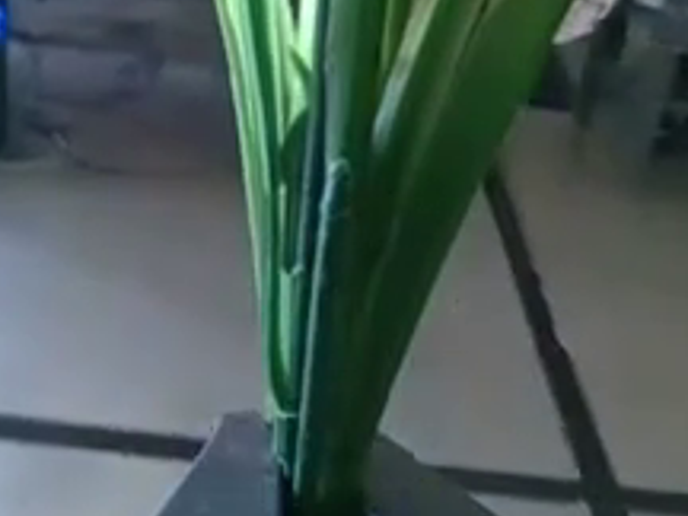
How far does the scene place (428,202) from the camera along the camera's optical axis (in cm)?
9.6

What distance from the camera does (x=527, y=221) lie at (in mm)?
3258

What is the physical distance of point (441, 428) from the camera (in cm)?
221.1

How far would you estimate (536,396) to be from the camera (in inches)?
94.38

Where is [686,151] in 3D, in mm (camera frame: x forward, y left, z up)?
(4007, -1255, 393)

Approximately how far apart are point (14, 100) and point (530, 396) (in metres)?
1.79

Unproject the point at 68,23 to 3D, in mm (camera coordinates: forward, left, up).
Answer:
(3032, 827, 699)

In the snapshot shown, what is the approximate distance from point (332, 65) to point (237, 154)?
3099 millimetres

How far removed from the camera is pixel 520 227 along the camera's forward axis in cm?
320.9

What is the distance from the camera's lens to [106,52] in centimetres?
317.6

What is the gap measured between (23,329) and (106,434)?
0.40m

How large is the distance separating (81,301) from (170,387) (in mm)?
375

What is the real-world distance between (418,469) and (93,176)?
9.641 feet

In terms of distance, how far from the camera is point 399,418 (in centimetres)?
221.9

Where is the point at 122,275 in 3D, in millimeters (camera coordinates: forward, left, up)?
(2467, 541, -43)

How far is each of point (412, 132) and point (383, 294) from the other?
0.01 meters

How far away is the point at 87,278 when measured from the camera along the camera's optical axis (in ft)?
7.96

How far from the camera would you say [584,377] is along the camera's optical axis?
2499mm
